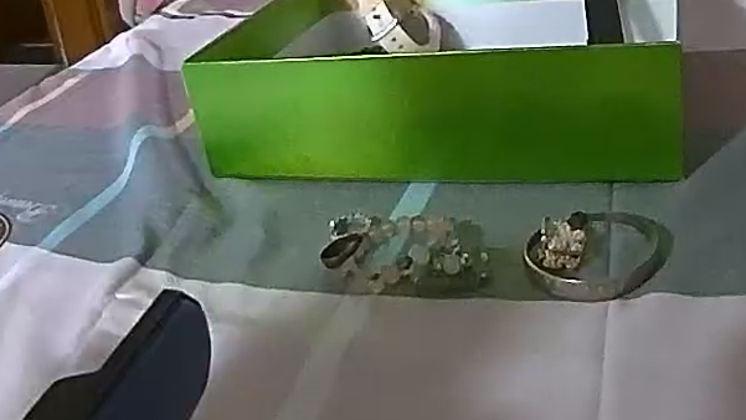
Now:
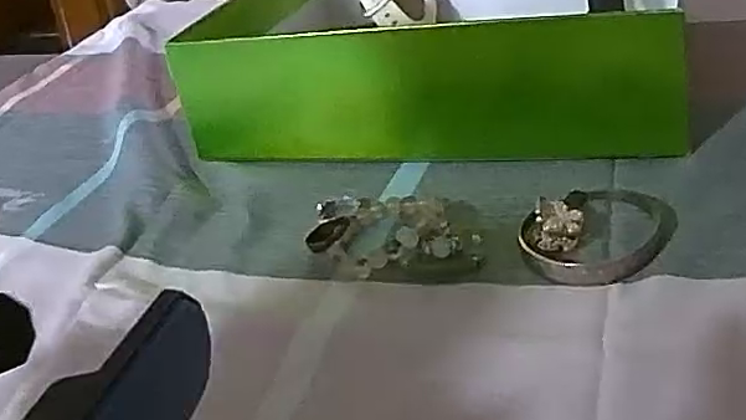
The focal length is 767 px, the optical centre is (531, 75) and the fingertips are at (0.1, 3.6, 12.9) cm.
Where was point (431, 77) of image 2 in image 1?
[439, 102]
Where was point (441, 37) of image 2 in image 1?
[448, 64]
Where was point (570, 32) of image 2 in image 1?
[572, 62]
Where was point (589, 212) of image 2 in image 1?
[590, 232]
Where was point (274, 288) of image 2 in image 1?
[290, 301]
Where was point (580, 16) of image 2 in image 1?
[582, 47]
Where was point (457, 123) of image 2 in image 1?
[463, 146]
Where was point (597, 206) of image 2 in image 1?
[598, 227]
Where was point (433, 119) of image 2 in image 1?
[441, 142]
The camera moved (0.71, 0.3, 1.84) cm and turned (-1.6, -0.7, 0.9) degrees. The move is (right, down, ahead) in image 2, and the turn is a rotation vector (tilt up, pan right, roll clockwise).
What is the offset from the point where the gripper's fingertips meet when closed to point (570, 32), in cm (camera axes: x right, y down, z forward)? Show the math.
Same point in image 1: (572, 62)
Lens distortion: too large to triangulate
Depth: about 34.1 cm
Right of the camera = (x - centre x) * depth / focal length = (570 - 531) * 34.1 / 767 = 1.7 cm
Down from the camera = (y - centre y) * depth / focal length = (32 - 75) * 34.1 / 767 = -1.9 cm
Offset = (right, down, depth) - fingertips = (1.7, -1.9, 34.1) - (0.1, 3.6, 12.9) = (1.6, -5.5, 21.2) cm
Is that point where the fingertips would close? no
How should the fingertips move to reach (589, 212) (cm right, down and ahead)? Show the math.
Same point in image 1: (590, 232)
Lens distortion: too large to triangulate
Depth: about 32.8 cm
Right of the camera = (x - centre x) * depth / focal length = (589 - 531) * 32.8 / 767 = 2.5 cm
Down from the camera = (y - centre y) * depth / focal length = (212 - 75) * 32.8 / 767 = 5.9 cm
Offset = (right, down, depth) - fingertips = (2.5, 5.9, 32.8) - (0.1, 3.6, 12.9) = (2.4, 2.3, 19.9) cm
Is that point where the fingertips would close? no
